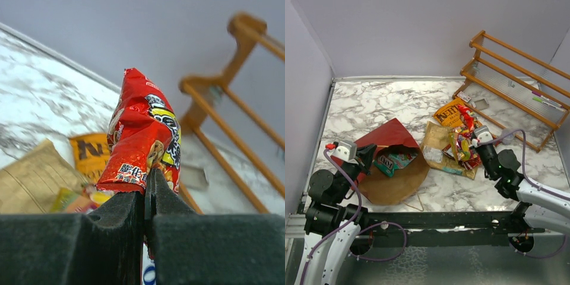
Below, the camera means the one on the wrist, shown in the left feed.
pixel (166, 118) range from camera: 15.5 centimetres
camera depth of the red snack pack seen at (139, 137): 13.4 centimetres
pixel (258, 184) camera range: 58.1 centimetres
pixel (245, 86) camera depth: 56.1 centimetres
